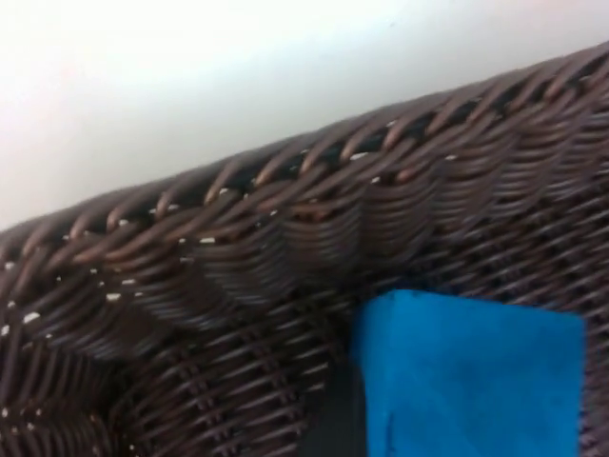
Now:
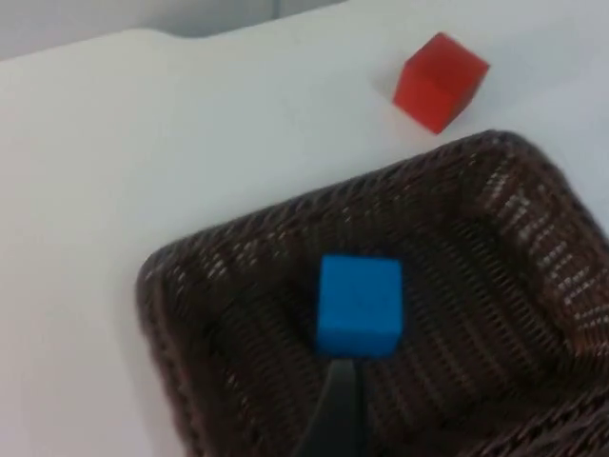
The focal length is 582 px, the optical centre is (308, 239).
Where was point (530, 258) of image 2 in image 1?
out of view
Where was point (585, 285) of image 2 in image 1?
out of view
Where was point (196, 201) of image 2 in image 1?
[103, 84]
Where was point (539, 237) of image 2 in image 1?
out of view
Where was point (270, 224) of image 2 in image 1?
[266, 195]
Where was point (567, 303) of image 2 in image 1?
out of view
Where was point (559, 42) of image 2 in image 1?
out of view
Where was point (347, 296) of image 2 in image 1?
[453, 408]
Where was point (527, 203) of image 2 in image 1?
out of view
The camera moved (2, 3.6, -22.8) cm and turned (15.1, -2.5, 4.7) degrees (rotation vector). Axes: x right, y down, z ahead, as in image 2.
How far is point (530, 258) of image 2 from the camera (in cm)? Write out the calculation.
In image 1: out of view, so can't triangulate
Depth by eye ≈ 41.5 cm
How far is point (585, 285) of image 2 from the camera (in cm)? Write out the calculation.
In image 1: out of view, so can't triangulate
Depth by eye ≈ 38.7 cm
